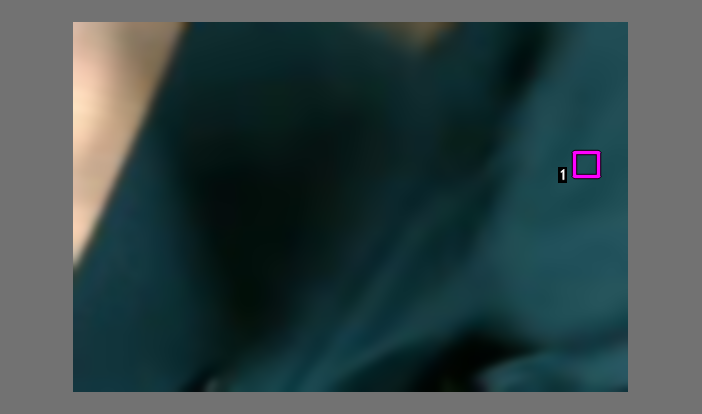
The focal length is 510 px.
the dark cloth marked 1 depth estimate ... 6 inches
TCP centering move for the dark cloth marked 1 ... 3 inches right, 1 inch up
